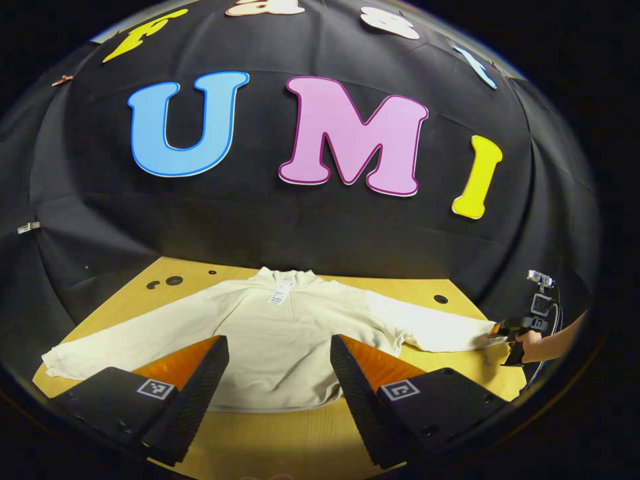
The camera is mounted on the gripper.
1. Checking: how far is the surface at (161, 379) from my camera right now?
6.1 cm
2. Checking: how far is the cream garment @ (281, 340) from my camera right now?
38.7 cm
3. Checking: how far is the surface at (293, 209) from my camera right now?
53.6 cm
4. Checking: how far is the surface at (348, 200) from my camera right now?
52.9 cm
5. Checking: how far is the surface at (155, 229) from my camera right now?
53.0 cm
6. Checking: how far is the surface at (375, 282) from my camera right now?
66.2 cm
